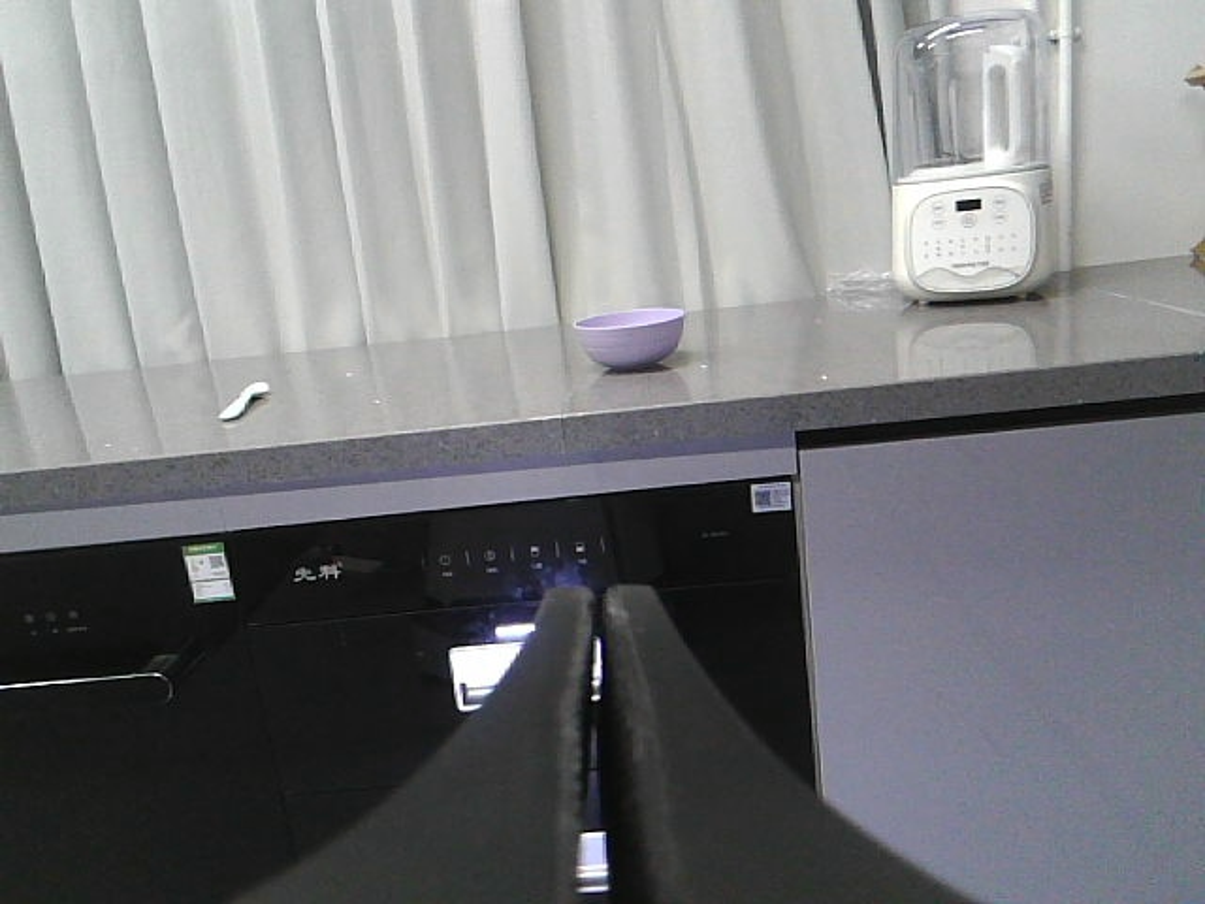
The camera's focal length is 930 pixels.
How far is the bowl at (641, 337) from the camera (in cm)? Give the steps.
True size ~ 11.2 cm
Edges: (583, 346), (680, 332)
Size in pixels = sqrt((680 - 583)**2 + (346 - 332)**2) = 98 px
Distance from the camera = focal length * true size / size in pixels = 930 * 11.2 / 98 = 106.3 cm
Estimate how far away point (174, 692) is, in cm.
99.6
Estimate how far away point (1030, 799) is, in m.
1.018
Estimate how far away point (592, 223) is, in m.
1.518
